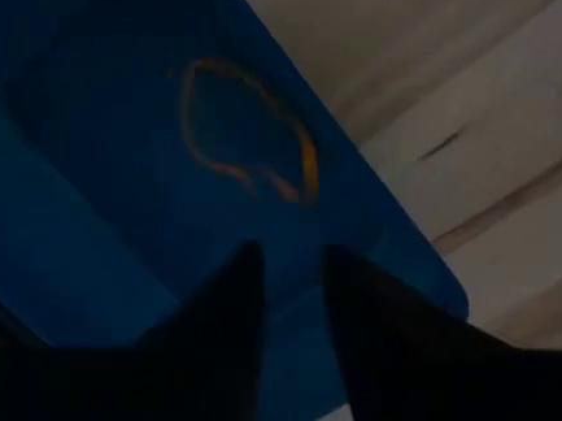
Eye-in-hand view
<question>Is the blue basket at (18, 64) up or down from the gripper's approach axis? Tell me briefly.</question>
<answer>The gripper should go up.</answer>
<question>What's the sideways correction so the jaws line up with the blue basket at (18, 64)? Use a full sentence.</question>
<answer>The horizontal offset in the image from the tool tip to the blue basket at (18, 64) is 12 cm left.</answer>
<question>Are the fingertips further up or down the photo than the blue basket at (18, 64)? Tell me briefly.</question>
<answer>The fingertips are further down in the photo.</answer>
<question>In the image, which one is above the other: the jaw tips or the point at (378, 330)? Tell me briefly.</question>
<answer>In the image, the jaw tips are above the point at (378, 330).</answer>
